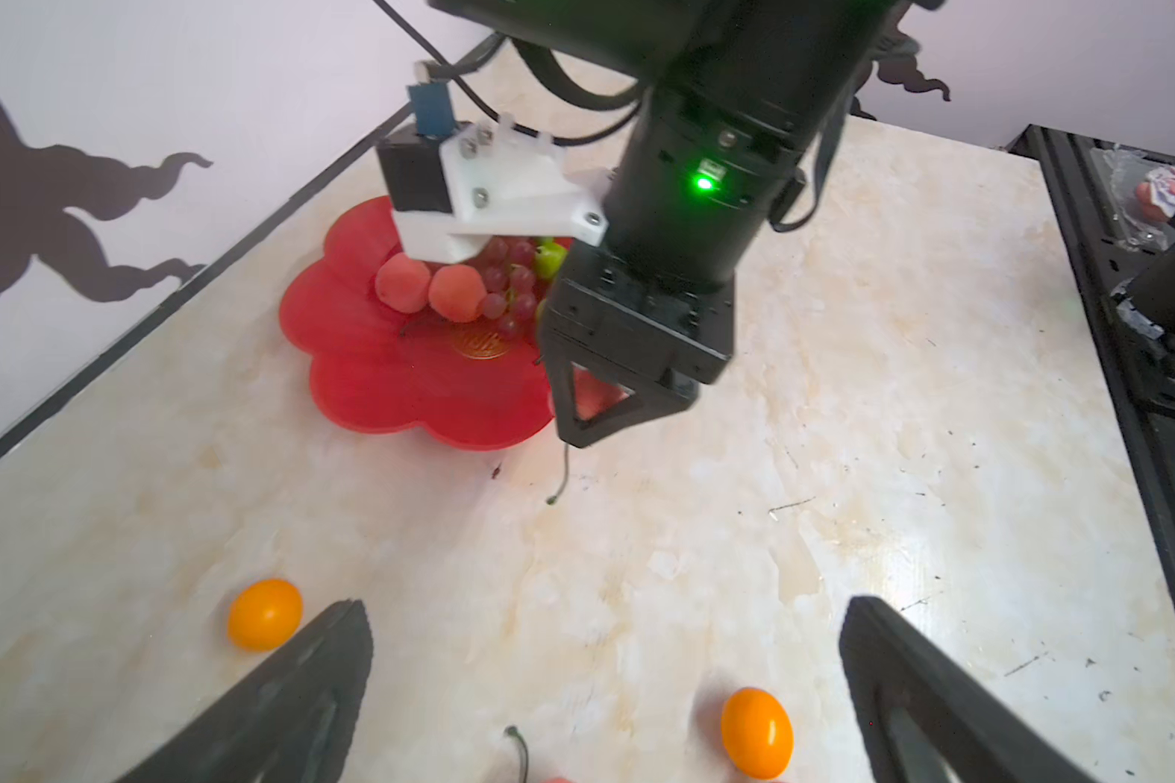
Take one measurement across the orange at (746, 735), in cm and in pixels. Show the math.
Real span ≈ 3.2 cm
Edges: (723, 742), (790, 725)
Span in the image = √((790 - 723)² + (742 - 725)²) = 69 px
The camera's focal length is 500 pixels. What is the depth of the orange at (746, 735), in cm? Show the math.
Distance from the camera = focal length × real span / span in the image = 500 × 3.2 / 69 = 23.2 cm
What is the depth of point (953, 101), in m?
0.646
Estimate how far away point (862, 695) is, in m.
0.088
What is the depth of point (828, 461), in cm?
34.4
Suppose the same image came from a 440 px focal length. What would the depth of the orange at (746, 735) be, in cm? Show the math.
Distance from the camera = focal length × real span / span in the image = 440 × 3.2 / 69 = 20.4 cm
